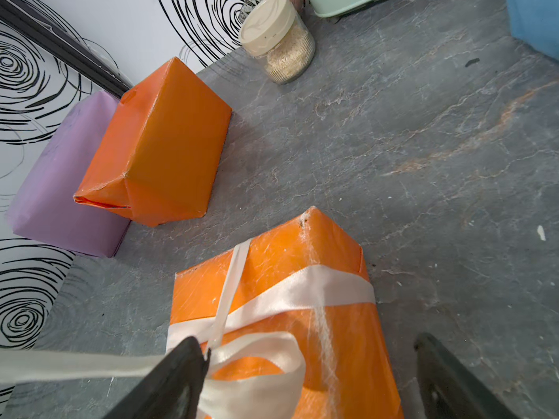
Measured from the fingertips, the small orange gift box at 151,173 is 28.8 centimetres away.
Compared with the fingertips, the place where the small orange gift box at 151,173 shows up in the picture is higher.
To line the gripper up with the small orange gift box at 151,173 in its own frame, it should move 18.3 centimetres to the left and 2.7 centimetres down.
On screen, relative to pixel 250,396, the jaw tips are higher.
